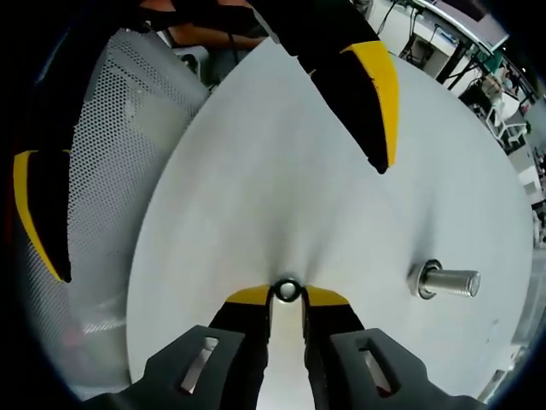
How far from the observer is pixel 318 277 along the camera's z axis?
4.85 inches

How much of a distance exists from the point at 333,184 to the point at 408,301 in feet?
0.417

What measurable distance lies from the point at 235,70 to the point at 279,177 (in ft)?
0.544

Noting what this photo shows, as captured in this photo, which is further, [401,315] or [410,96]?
[410,96]

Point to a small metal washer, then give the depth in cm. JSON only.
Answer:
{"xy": [287, 291], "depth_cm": 11.9}

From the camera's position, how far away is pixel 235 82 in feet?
0.562

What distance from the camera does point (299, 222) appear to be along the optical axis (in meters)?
0.133

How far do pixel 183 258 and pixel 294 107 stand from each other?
0.558 ft

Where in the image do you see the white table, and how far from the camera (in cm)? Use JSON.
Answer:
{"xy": [281, 196], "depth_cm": 13.7}

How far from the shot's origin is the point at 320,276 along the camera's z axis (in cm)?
12.3

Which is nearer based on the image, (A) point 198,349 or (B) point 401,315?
(A) point 198,349

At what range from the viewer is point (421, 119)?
160 millimetres

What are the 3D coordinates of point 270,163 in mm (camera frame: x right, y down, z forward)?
(-7, -36, 144)

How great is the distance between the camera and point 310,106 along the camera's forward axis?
159mm

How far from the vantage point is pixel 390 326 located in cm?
11.0

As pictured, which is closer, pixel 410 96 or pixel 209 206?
pixel 209 206

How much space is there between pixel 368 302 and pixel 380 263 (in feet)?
0.109

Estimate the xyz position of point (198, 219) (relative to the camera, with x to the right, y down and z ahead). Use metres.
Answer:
(-0.065, 0.009, 0.135)

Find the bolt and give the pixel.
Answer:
[448, 280]

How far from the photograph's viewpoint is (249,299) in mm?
87
